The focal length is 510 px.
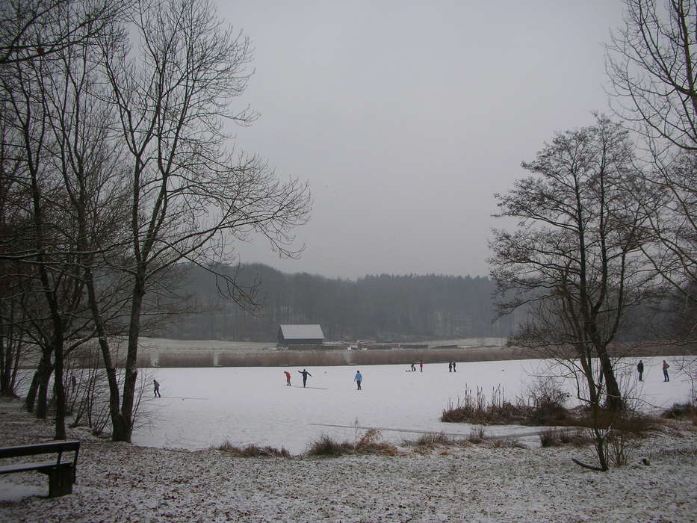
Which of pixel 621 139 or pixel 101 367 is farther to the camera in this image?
pixel 101 367

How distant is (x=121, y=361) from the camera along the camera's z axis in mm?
22844

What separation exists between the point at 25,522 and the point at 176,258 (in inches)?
289

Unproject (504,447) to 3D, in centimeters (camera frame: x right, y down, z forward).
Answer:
(410, 488, 1341)

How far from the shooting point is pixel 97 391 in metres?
17.5

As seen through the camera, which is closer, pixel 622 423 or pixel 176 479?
pixel 176 479

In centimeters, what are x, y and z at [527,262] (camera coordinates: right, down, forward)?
(600, 4, 1708)

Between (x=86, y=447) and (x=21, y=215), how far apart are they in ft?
17.3

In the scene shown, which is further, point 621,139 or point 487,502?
point 621,139

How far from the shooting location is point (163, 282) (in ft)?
47.2

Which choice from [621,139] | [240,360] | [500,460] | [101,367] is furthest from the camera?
[240,360]

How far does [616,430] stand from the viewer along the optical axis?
444 inches

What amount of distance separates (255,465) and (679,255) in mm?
8109

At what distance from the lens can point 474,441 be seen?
14117 millimetres

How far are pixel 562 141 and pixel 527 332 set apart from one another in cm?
644

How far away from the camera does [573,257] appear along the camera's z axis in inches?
664

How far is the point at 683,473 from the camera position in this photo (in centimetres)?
881

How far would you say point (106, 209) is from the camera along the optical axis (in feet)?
31.6

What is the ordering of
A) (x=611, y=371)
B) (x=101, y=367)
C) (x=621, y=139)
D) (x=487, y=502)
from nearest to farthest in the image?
1. (x=487, y=502)
2. (x=611, y=371)
3. (x=621, y=139)
4. (x=101, y=367)

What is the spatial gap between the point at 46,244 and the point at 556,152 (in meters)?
15.5

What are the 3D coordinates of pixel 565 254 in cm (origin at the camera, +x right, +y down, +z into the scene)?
(706, -23, 1662)

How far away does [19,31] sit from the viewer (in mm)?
5531

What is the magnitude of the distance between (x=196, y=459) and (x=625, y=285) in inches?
490
